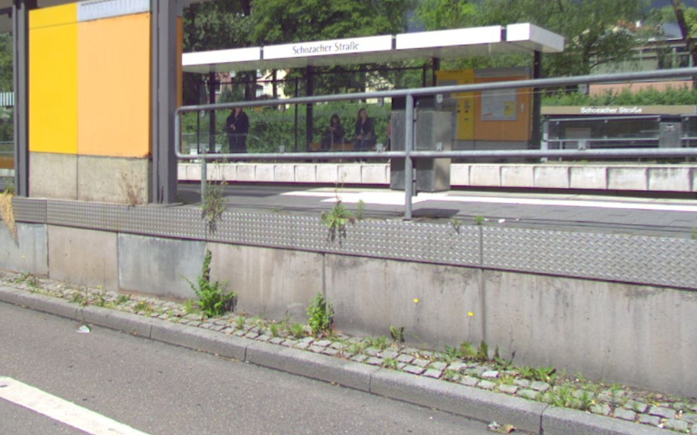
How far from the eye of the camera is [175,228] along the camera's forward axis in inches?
233

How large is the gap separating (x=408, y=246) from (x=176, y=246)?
224 centimetres

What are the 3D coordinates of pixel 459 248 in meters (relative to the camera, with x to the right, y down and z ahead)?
(0.68, 0.18, 4.56)

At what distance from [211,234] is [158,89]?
143cm

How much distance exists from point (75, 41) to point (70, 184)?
57.3 inches

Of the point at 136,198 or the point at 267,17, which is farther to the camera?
the point at 267,17

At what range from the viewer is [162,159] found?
6043mm

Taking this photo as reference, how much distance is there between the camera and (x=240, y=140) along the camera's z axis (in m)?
18.8

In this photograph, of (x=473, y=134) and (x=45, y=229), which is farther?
(x=473, y=134)

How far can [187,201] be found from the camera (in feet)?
21.3

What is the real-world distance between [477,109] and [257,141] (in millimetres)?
16581

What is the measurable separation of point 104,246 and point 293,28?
3204 centimetres

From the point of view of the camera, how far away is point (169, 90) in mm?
5953

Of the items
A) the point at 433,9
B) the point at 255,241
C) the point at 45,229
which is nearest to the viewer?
the point at 255,241

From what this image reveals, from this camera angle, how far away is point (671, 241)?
401 cm

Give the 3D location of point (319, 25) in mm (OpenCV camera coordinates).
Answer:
(-1664, -10741, 38696)

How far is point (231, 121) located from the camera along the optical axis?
18.7 m

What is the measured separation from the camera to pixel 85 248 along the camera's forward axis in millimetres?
6628

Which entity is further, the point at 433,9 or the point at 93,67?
the point at 433,9

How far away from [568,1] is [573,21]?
354cm

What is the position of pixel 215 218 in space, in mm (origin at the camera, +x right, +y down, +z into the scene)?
(-1130, 19, 5687)

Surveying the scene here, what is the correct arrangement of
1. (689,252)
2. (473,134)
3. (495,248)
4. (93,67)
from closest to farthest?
(689,252)
(495,248)
(93,67)
(473,134)

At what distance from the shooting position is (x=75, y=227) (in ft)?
22.0
